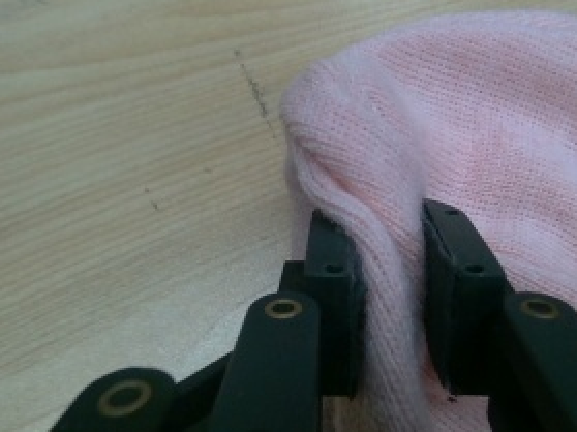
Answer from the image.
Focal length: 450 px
The point at <123, 311> has a depth from the camera of 131 millimetres.
Between the pink beanie at <573, 141> and the point at <480, 298>, the one lying at greater depth is the pink beanie at <573, 141>.
As far as I can tell, the point at <54, 168> is 148 millimetres from the camera.
The range from the camera to the point at <567, 83> is 119 millimetres.
The photo places the point at <542, 280> at a depth of 101 millimetres.
The photo places the point at <466, 222> at a depth of 89 millimetres.
The point at <280, 344> lies at roughly 64 millimetres from the camera.
